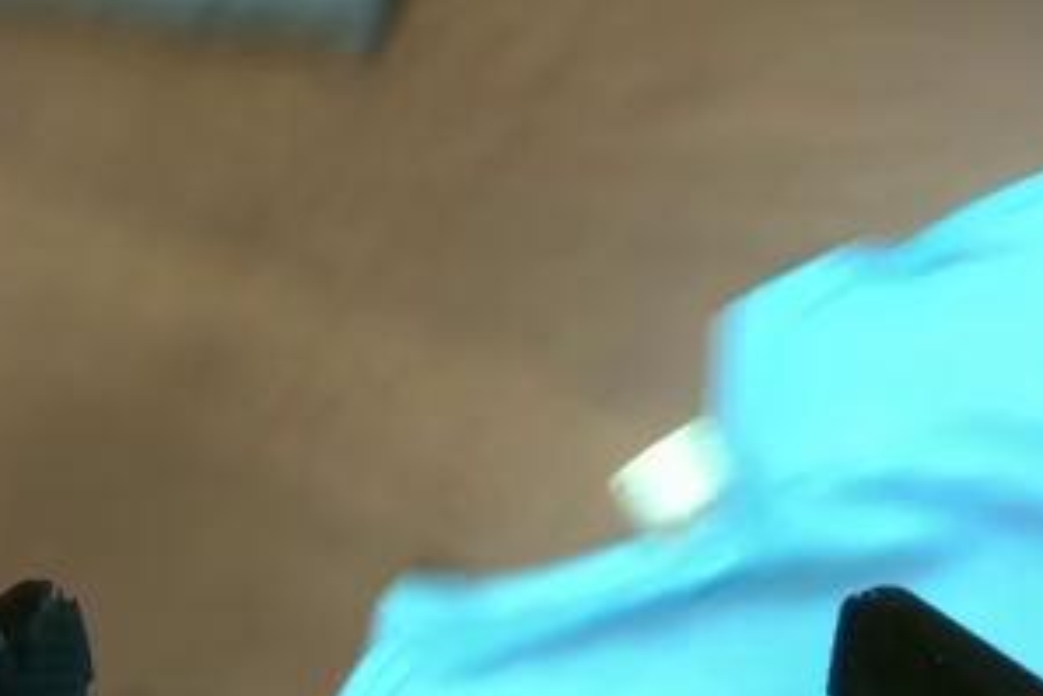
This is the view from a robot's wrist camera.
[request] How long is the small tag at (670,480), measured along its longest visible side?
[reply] About 1.6 inches.
